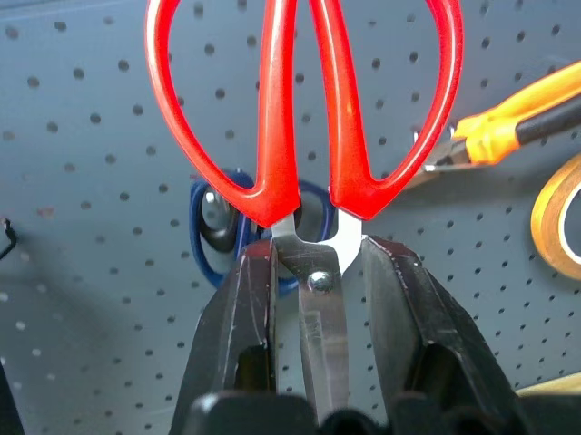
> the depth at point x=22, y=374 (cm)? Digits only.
25.6
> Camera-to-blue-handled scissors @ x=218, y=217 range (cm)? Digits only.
23.2
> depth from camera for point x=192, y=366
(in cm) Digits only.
6.5
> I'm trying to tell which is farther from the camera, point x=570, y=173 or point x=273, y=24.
point x=570, y=173
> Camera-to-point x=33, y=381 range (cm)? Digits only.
26.0
